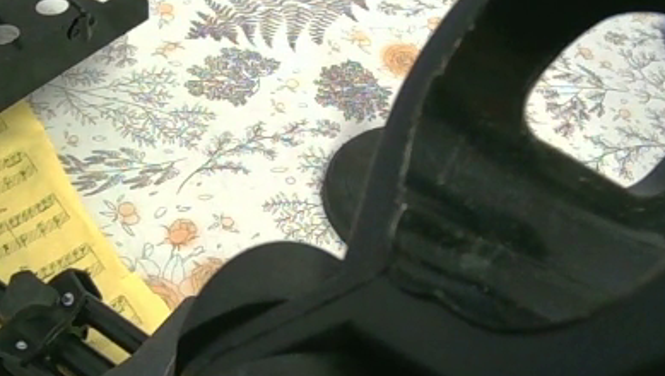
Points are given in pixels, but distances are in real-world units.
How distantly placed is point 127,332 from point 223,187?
0.502 ft

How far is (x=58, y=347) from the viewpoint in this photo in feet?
1.12

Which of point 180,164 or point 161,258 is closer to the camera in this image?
point 161,258

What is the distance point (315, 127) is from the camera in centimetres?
52.7

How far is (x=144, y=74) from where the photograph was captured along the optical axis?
0.53 meters

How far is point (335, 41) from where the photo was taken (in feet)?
1.92

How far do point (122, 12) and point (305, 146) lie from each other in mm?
150

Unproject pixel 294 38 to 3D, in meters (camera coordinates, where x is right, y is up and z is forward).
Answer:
(-0.031, 0.117, 0.579)

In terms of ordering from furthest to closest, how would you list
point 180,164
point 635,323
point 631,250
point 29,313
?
point 180,164 > point 29,313 > point 631,250 > point 635,323

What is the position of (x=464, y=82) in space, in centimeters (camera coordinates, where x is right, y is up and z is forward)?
(1.3, 1.0, 7.5)

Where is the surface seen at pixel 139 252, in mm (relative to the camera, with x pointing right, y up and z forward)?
(-118, -39, 439)

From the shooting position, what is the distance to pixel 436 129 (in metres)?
0.07

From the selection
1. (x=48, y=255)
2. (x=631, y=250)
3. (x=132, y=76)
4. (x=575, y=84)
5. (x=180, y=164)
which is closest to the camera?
(x=631, y=250)

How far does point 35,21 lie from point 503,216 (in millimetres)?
471

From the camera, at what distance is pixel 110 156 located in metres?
0.48

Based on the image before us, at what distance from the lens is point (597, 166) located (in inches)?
21.92

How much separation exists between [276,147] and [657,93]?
0.33 meters

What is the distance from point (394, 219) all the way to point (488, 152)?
12mm

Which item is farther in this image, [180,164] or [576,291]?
[180,164]

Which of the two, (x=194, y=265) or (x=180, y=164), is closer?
(x=194, y=265)

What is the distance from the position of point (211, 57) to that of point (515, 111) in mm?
493

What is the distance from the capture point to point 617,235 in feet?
0.24

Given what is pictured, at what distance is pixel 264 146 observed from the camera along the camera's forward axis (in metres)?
0.51
